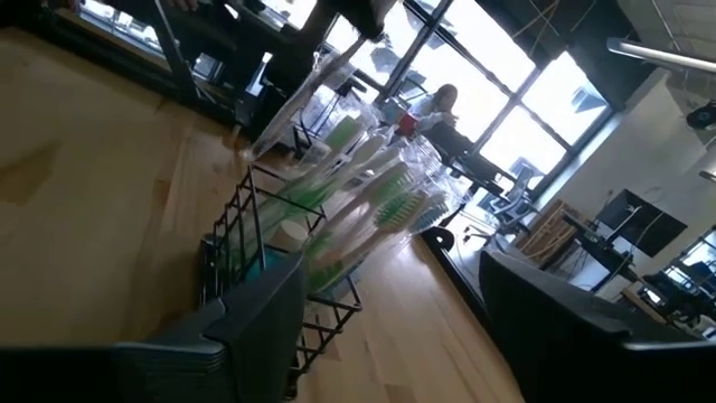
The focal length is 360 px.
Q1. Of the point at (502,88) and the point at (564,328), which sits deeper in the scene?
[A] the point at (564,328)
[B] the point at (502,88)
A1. [B] the point at (502,88)

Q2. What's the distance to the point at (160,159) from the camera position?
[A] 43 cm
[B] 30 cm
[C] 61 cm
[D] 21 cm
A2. [A] 43 cm

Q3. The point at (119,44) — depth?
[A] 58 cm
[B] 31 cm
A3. [A] 58 cm

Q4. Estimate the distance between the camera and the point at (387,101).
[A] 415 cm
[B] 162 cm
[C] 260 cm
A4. [C] 260 cm

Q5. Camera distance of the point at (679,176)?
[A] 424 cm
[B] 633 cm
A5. [A] 424 cm

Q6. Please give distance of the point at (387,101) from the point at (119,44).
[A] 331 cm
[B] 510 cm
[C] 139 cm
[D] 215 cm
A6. [D] 215 cm

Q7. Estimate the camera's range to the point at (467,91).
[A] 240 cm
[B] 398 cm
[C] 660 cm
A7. [B] 398 cm

